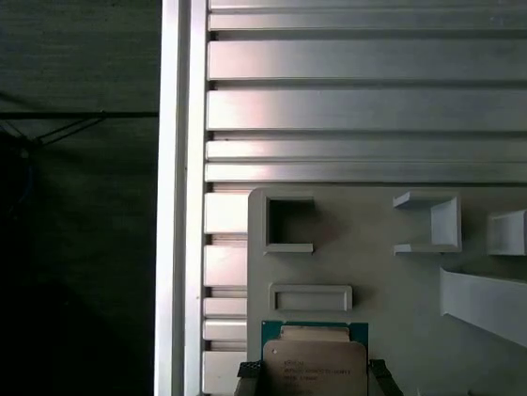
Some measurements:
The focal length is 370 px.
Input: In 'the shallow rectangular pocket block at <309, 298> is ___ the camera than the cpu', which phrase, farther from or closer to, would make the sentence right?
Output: farther from
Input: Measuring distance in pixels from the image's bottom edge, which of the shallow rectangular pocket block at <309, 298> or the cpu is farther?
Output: the shallow rectangular pocket block
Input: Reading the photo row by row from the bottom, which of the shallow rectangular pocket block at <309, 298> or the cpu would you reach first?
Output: the cpu
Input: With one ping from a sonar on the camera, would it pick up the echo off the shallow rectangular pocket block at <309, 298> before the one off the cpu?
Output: no
